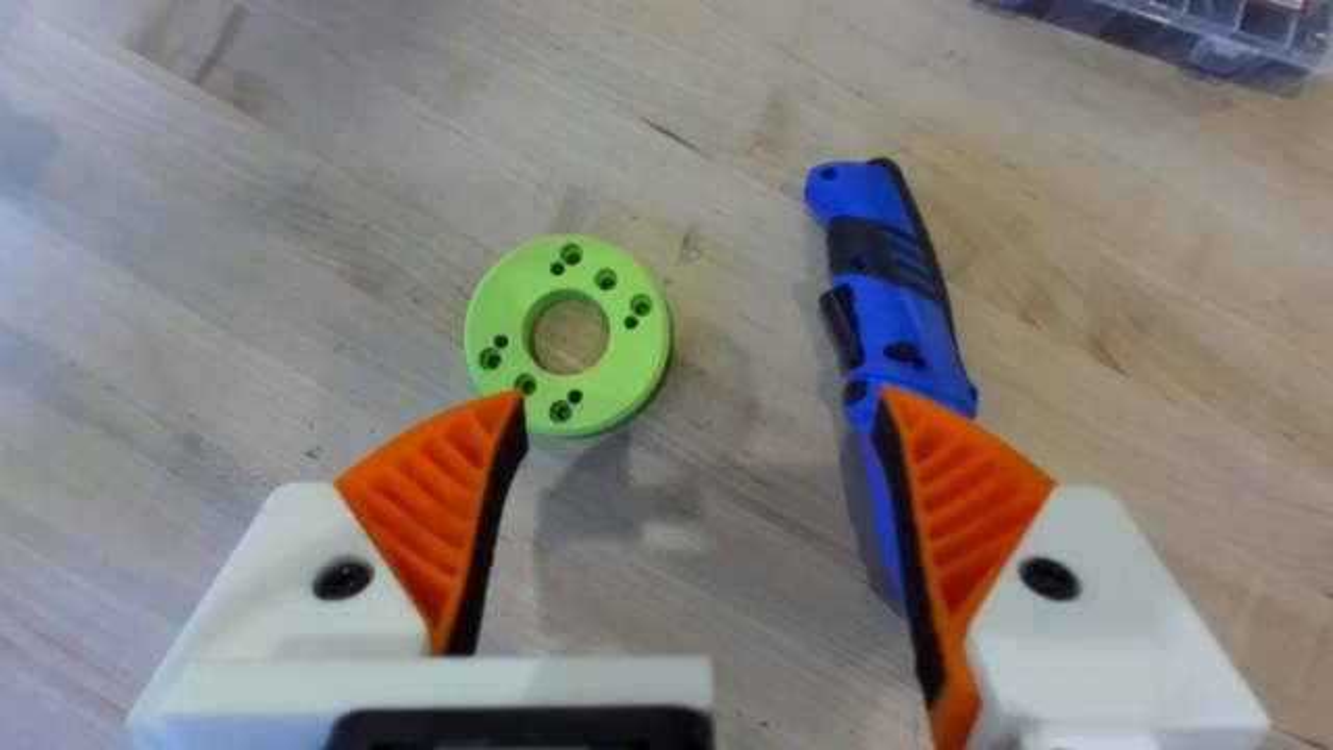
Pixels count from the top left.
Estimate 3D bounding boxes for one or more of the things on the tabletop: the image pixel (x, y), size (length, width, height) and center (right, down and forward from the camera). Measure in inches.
- green plastic ring: [502, 311], [3.4, 3.2, 0.9], [-1.6, -0.7, 13.0] in

